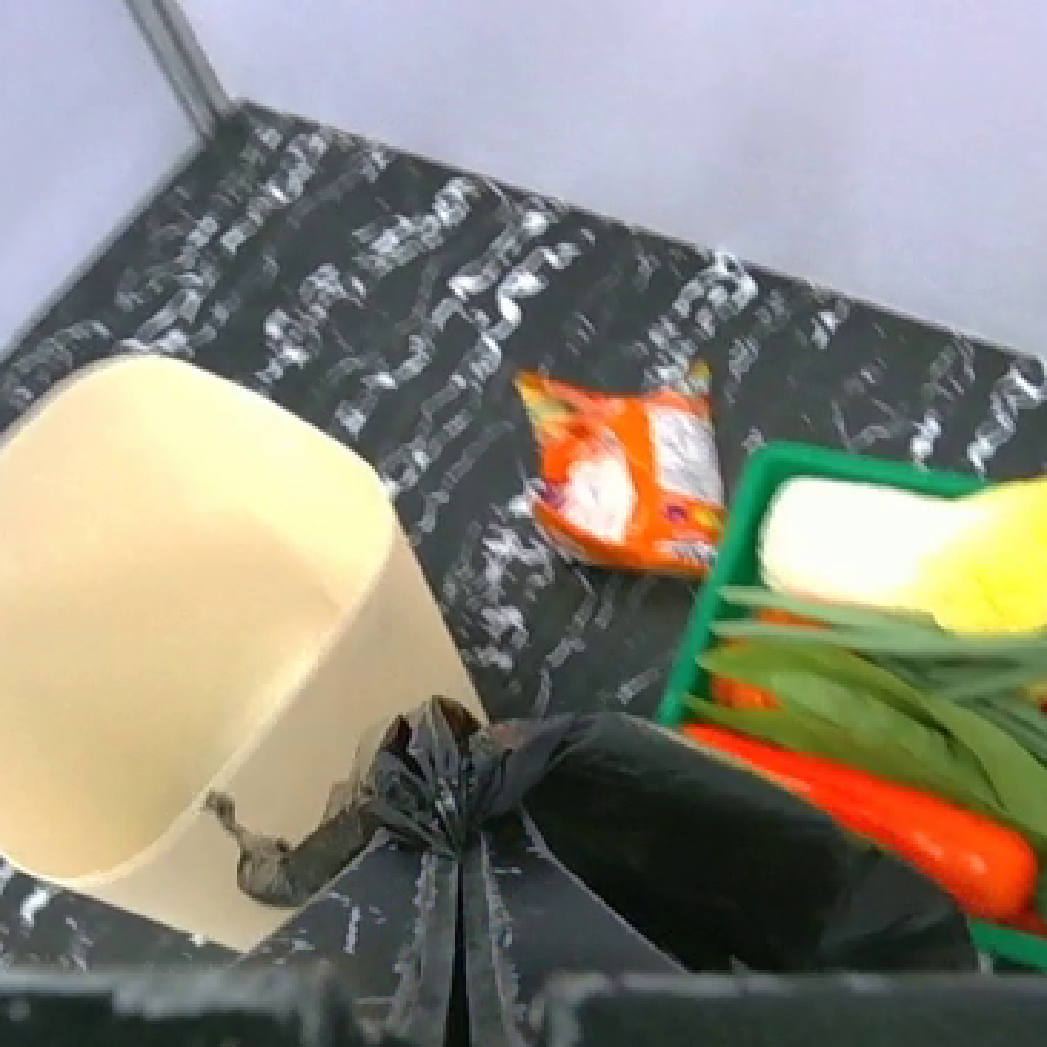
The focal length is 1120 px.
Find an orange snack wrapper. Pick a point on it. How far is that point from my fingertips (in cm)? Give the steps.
Where the fingertips would meet: pixel (464, 790), depth ≈ 14.9 cm
Orange snack wrapper: pixel (616, 473), depth ≈ 68.2 cm
Forward = object depth − fingertip depth = 68.2 − 14.9 = 53.3 cm
Right of the fingertips ≈ 8.6 cm
Down from the fingertips ≈ -12.3 cm
Straight-line distance = √(forward² + right² + down²) = √(53.3² + 8.6² + (-12.3)²) = 55.4 cm
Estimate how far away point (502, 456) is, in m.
0.765
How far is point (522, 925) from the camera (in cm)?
8.8
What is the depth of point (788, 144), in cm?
68.3
